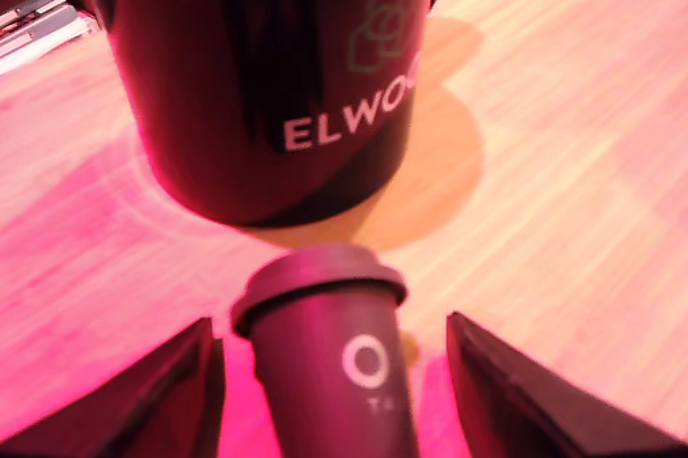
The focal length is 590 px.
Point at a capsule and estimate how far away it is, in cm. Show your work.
Position in the image: (333, 387)
Opposite edges: (263, 388), (407, 375)
Span in pixels = sqrt((407 - 263)^2 + (388 - 375)^2) = 145 px
True span ≈ 2.6 cm
Depth = focal length * true span / span in pixels = 590 * 2.6 / 145 = 10.6 cm
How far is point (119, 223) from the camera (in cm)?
16.1
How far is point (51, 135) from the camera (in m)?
0.185
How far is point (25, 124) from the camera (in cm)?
18.8
